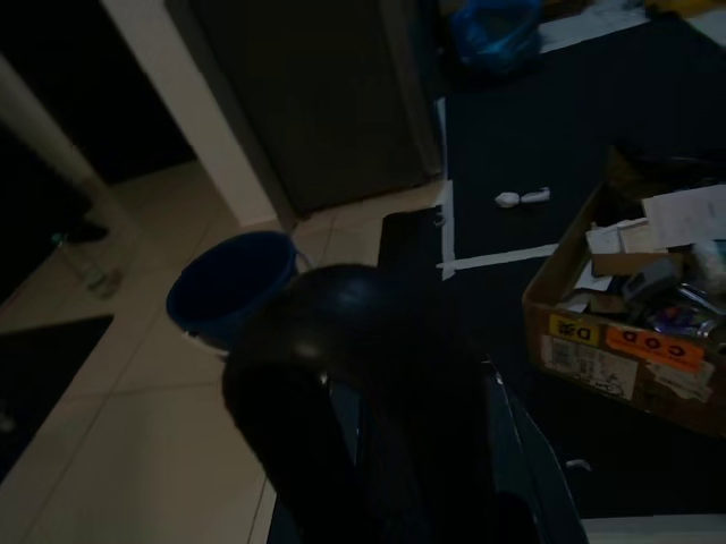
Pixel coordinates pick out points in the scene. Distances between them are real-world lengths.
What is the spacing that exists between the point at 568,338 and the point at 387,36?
887 mm

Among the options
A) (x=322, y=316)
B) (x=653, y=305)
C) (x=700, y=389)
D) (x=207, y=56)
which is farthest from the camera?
(x=207, y=56)

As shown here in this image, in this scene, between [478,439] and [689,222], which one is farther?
[689,222]

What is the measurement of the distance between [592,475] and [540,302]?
284 millimetres

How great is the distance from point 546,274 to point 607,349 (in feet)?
0.534

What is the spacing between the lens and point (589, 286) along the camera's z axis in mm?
851

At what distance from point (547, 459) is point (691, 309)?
81.0 centimetres

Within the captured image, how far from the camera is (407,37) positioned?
1191mm

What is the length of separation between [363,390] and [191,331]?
838 mm

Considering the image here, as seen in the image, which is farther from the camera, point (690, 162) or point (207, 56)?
point (207, 56)

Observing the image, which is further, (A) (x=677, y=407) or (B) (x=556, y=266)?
(B) (x=556, y=266)

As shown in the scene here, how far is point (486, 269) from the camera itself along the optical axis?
1105mm

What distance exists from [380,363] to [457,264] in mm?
1097

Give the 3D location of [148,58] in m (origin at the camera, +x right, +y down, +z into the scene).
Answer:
(-0.541, -0.528, 1.139)

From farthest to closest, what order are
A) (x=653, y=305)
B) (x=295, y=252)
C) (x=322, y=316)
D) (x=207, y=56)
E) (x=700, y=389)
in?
(x=207, y=56), (x=295, y=252), (x=653, y=305), (x=700, y=389), (x=322, y=316)

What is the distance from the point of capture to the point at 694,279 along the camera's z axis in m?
0.768

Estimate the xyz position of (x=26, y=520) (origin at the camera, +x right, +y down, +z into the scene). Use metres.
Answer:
(-0.749, 0.554, 1.018)

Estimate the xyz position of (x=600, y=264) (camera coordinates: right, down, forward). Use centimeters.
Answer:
(43.5, -1.1, 84.8)

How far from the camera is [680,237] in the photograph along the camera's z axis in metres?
0.797

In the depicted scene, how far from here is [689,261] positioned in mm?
784

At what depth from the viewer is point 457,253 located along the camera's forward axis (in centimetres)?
118.3

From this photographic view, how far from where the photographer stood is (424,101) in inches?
51.40

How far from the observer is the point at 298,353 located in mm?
79
